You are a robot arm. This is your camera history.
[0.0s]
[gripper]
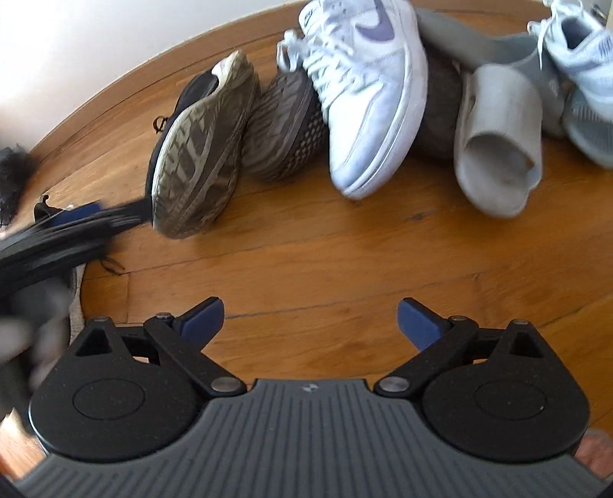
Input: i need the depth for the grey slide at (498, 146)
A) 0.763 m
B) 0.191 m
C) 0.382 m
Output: B) 0.191 m
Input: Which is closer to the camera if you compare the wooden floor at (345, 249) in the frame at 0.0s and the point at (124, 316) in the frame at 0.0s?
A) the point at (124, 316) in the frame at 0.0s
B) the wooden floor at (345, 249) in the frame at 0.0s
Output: B) the wooden floor at (345, 249) in the frame at 0.0s
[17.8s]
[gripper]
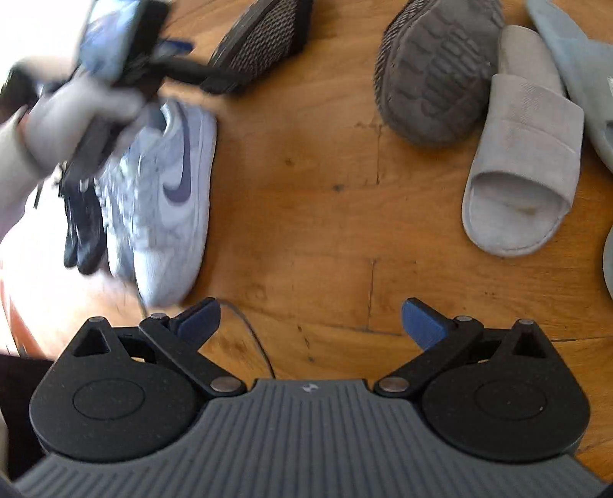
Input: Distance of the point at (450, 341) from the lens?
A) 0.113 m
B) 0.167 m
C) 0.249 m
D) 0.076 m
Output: D) 0.076 m
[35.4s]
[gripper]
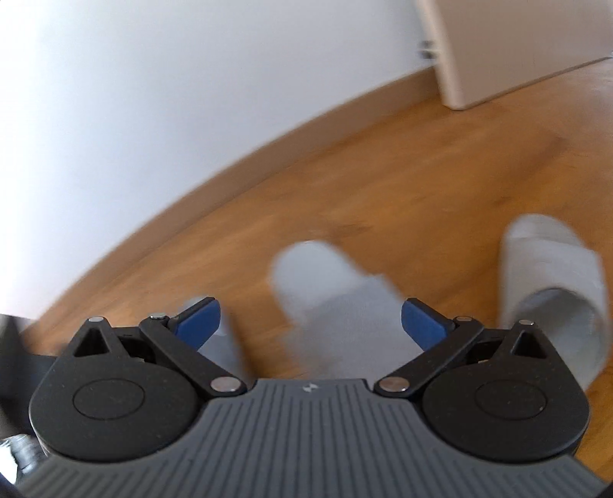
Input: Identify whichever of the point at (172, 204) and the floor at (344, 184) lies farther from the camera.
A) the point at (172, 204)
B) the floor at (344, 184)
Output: A) the point at (172, 204)
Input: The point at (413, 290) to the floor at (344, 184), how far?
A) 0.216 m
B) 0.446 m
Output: A) 0.216 m
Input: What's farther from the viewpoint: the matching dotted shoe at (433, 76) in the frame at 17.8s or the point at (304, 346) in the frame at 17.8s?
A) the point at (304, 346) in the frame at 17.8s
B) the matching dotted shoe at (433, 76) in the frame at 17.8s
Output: A) the point at (304, 346) in the frame at 17.8s
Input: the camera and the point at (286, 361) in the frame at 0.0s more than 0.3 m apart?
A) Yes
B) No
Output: B) No
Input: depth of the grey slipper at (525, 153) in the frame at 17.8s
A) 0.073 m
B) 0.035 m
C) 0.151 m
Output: C) 0.151 m
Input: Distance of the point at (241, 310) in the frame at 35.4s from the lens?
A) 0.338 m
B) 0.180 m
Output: A) 0.338 m
